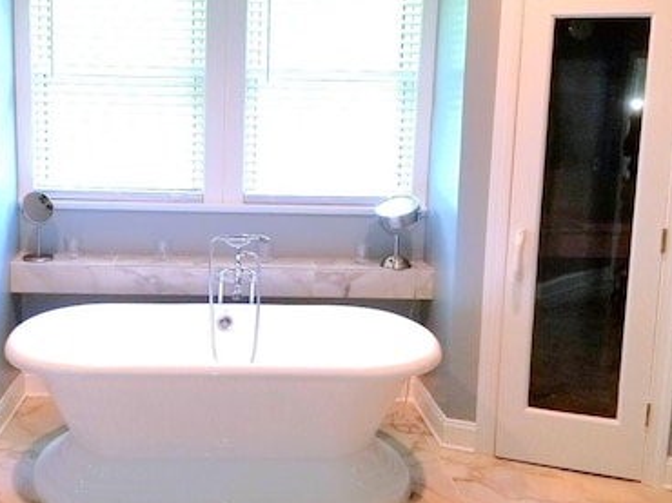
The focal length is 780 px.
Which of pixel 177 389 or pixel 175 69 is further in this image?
pixel 175 69

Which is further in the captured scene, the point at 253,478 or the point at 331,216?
the point at 331,216

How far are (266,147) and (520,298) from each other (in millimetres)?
1417

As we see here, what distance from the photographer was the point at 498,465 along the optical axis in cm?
338

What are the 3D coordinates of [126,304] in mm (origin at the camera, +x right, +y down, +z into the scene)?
(-975, 245, 3527)

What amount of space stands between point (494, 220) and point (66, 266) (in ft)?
6.41

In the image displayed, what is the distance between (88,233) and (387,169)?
1.53 meters

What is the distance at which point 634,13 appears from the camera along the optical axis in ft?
10.2

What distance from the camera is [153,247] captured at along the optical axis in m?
3.83

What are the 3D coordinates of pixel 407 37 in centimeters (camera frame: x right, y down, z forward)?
(34, -104, 383)

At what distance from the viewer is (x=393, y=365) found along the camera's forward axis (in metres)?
2.73

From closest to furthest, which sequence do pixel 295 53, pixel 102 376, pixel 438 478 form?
pixel 102 376, pixel 438 478, pixel 295 53

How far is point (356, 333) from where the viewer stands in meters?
3.38

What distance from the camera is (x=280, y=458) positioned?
2.87 m

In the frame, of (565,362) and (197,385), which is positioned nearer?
(197,385)

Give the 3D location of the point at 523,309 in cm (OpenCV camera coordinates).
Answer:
(77, 24, 335)

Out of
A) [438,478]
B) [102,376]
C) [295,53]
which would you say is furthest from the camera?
[295,53]

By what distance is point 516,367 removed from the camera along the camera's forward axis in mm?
3391

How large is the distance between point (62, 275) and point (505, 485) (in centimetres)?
216

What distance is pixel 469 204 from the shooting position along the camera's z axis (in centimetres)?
336

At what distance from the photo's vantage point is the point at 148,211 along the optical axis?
3790mm

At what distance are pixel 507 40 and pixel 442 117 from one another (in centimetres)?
56

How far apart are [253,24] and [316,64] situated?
364 millimetres
